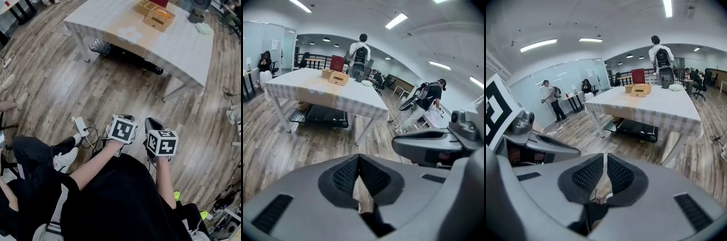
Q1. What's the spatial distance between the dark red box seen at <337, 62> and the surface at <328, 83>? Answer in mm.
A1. 422 millimetres

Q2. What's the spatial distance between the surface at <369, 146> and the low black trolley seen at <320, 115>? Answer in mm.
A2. 896 millimetres

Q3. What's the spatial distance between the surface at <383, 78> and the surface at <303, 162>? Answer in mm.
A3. 4268 millimetres

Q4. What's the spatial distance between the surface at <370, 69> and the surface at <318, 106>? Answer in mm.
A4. 3666 millimetres

